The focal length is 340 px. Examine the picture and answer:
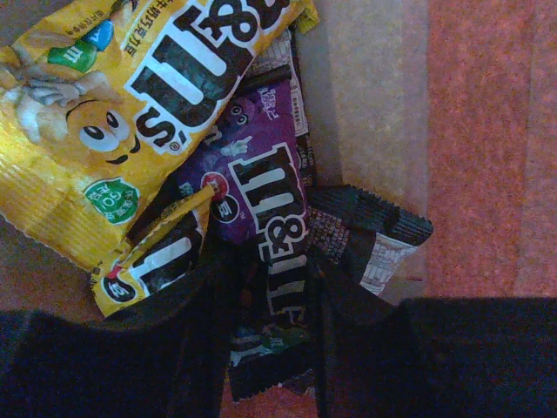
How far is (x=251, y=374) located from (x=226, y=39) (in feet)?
0.394

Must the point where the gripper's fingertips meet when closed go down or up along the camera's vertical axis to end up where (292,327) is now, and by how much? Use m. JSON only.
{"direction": "down", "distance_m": 0.029}

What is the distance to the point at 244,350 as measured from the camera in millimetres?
132

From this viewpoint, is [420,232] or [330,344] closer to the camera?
[330,344]

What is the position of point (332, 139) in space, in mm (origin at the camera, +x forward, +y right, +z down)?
(141, 19, -27)

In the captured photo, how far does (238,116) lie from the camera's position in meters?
0.110

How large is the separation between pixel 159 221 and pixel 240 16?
6.6 centimetres

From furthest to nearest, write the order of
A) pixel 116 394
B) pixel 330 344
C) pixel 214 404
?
pixel 214 404, pixel 330 344, pixel 116 394

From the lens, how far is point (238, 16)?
95 millimetres

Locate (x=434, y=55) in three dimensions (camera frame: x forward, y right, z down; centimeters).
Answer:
(12.5, 5.5, -5.5)

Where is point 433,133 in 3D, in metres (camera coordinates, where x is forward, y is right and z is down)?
(0.136, 0.060, -0.029)

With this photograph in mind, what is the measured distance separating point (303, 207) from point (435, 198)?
0.222ft

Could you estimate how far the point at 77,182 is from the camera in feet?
0.311

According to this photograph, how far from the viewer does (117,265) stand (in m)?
0.107

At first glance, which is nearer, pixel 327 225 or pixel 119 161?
pixel 119 161

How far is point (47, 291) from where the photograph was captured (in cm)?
12.0

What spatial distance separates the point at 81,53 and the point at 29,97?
17 millimetres

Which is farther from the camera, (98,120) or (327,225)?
(327,225)

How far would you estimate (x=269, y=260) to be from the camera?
11.8cm

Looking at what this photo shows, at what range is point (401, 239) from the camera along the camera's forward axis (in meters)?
0.134

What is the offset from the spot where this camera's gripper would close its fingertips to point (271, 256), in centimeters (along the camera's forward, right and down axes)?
(-3.2, -0.1, 0.0)

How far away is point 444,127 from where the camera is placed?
5.31 inches

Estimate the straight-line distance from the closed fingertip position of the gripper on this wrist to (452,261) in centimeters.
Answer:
8.3

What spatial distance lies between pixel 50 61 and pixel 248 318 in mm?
101

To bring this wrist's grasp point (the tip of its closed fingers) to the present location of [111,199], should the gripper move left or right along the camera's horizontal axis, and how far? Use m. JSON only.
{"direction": "left", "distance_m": 0.048}

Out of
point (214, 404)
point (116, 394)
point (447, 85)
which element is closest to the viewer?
point (116, 394)
